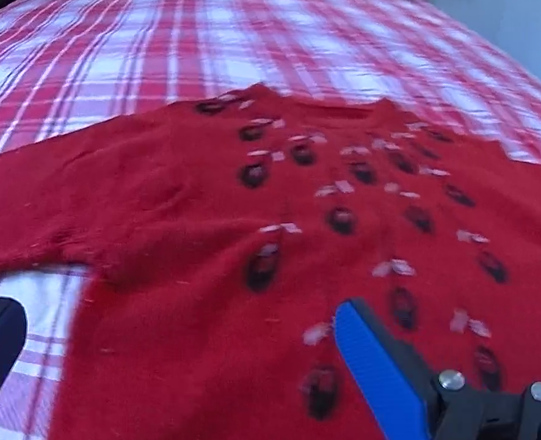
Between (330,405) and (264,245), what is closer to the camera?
(330,405)

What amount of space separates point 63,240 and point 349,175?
0.217 metres

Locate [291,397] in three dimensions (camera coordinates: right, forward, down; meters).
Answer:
(0.013, 0.162, 0.082)

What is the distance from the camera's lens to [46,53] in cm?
44.3

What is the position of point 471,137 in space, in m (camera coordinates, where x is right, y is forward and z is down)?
(0.244, 0.391, -0.089)

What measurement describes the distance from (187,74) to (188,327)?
31.8cm

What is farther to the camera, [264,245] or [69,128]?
[69,128]

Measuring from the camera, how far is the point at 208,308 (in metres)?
0.191

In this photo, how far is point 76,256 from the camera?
199mm

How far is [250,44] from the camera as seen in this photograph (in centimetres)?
50.8

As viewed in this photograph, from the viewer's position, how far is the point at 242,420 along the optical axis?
15.0cm

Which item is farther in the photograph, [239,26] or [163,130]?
[239,26]

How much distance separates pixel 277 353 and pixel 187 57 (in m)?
0.396

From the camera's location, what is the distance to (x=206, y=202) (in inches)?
9.86

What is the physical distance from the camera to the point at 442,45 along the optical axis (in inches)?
28.30

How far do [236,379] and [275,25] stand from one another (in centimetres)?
62.2

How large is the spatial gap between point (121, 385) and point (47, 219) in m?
0.131

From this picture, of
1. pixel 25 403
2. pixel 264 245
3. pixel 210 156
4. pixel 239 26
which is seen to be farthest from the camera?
pixel 239 26

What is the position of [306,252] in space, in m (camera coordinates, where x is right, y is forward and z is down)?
(0.023, 0.232, 0.020)

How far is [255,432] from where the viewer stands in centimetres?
14.6

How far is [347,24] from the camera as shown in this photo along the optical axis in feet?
2.246

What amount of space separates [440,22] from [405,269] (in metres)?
1.063

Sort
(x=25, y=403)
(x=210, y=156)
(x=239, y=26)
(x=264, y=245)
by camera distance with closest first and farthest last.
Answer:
1. (x=25, y=403)
2. (x=264, y=245)
3. (x=210, y=156)
4. (x=239, y=26)
